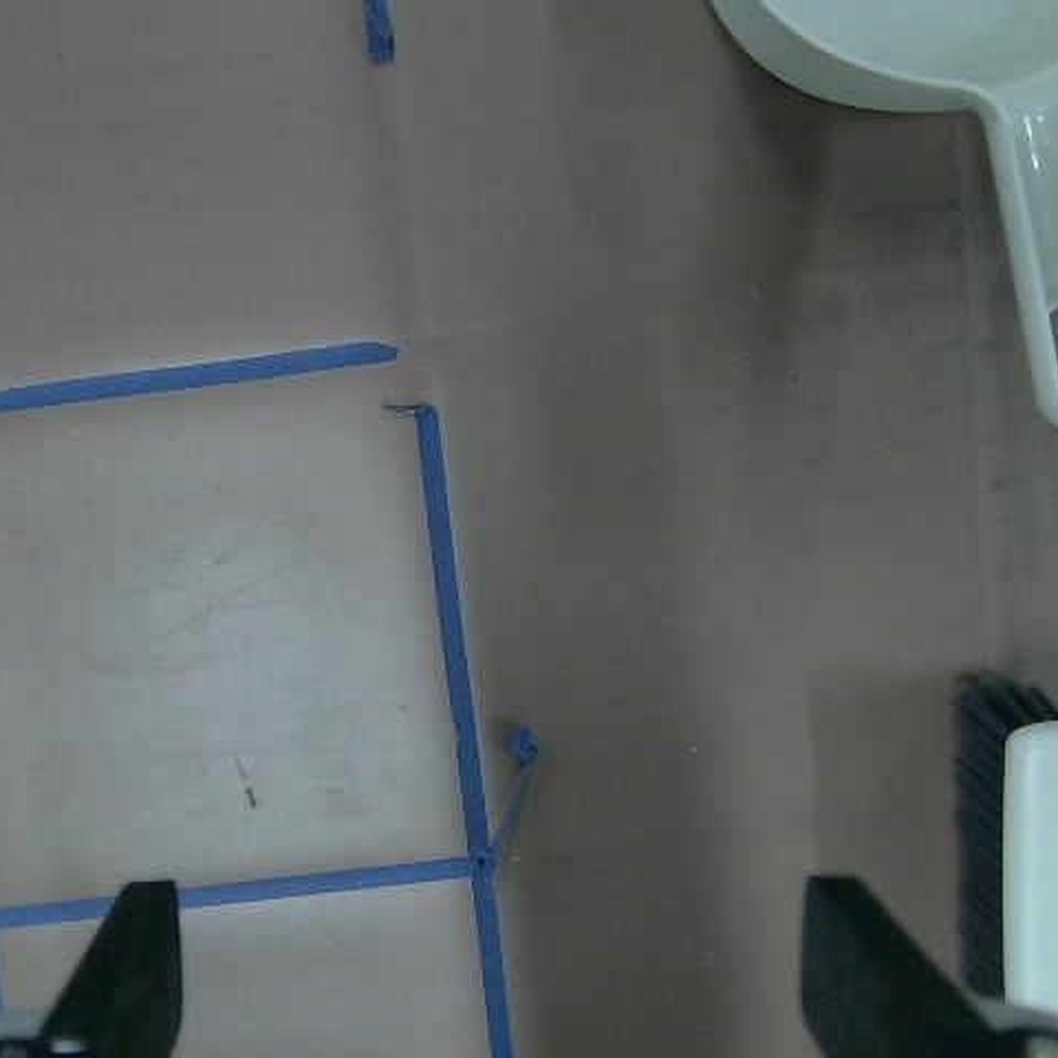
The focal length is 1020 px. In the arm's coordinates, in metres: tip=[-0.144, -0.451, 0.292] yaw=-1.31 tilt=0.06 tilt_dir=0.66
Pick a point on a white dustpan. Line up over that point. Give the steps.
White dustpan: pixel (1010, 60)
Going straight down, the gripper lands at: (468, 620)
Offset right in the image ≈ 0.233 m
Offset up in the image ≈ 0.237 m
Image right, in the arm's axes = (cos(yaw), sin(yaw)) = (cos(-1.31), sin(-1.31)) = (0.258, -0.966)
Image up, in the arm's axes = (-sin(yaw), cos(yaw)) = (0.966, 0.258)
Move = offset right * image right + offset up * image up = 0.233 * (0.258, -0.966) + 0.237 * (0.966, 0.258) = (0.289, -0.164) m
New position = tip + move = (-0.144, -0.451) + (0.289, -0.164) = (0.145, -0.615) m
Length of the move = sqrt(0.289^2 + (-0.164)^2) = 0.332 m
Already lined up (within 0.02 m)? 0.332 >= 0.02, so no
